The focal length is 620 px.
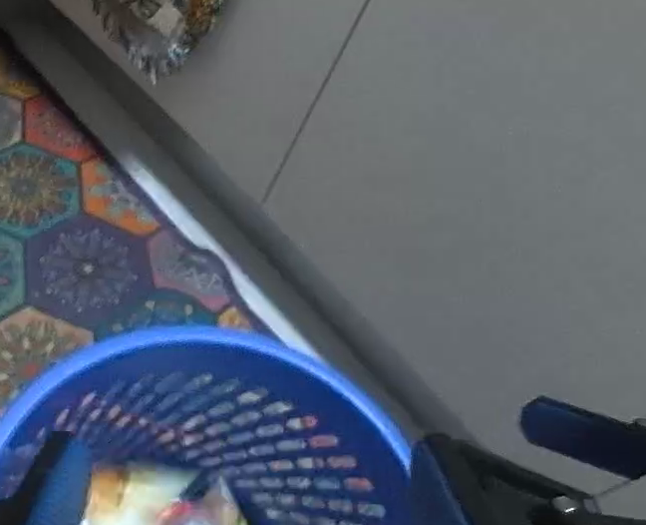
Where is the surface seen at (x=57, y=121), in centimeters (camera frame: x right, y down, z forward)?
(-32.5, -17.9, 69.9)

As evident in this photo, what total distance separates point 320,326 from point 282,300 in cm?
5.2

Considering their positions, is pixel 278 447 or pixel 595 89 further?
pixel 278 447

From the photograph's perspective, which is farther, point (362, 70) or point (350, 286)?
point (350, 286)

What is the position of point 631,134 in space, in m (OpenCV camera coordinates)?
(0.198, -0.081, 0.352)

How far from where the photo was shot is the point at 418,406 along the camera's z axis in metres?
0.59

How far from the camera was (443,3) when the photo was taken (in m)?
0.39

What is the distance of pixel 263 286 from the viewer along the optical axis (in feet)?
2.18

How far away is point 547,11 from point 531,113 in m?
0.07

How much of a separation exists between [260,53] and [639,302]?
14.32 inches

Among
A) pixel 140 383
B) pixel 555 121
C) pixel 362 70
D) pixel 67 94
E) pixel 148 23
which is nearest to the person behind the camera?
pixel 140 383

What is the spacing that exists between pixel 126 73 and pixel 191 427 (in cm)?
41.3

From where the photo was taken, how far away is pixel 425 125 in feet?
1.47

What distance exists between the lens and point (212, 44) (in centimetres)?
53.7

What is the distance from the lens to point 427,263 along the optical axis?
506 mm

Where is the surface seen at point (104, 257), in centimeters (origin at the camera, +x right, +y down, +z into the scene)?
(-22.8, -0.7, 61.6)

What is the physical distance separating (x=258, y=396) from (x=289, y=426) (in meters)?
0.03

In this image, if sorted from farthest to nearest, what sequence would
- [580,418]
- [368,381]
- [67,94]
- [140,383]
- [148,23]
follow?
[67,94], [368,381], [148,23], [140,383], [580,418]

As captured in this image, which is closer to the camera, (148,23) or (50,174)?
(148,23)

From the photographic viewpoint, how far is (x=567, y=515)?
0.419 ft

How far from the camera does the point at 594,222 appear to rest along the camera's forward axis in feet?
1.29

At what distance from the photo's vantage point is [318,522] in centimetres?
40.4

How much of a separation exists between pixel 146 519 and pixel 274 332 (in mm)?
267
